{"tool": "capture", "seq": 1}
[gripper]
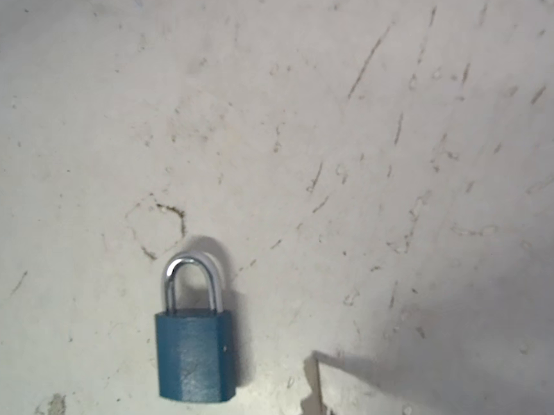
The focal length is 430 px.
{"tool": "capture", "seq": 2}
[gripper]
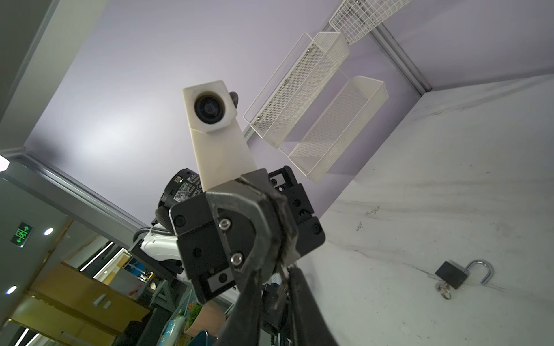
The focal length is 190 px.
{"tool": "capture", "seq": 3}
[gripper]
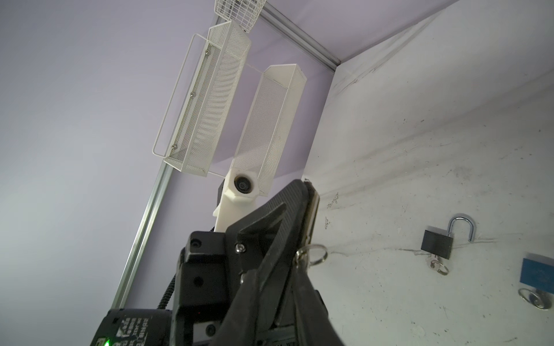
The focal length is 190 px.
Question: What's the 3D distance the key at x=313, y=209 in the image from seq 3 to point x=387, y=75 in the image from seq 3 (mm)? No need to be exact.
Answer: ~485 mm

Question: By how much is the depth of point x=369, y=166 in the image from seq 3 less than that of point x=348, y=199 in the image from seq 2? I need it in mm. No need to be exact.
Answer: 228 mm

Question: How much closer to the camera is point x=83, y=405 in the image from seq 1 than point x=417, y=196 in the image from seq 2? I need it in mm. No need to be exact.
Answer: 289 mm

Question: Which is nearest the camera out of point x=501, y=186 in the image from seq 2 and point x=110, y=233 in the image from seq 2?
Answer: point x=501, y=186 in the image from seq 2

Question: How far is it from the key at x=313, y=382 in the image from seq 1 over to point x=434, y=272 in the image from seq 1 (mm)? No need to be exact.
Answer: ~47 mm

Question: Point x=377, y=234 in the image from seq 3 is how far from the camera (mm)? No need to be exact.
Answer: ~363 mm

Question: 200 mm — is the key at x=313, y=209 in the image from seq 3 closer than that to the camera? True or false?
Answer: true

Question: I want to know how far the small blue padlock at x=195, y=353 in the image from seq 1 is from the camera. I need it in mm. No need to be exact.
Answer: ~132 mm

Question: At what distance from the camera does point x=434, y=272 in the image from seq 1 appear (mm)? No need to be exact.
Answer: ~110 mm

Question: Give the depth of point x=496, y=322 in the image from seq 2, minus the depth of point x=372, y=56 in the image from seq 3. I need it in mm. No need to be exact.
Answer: -268 mm

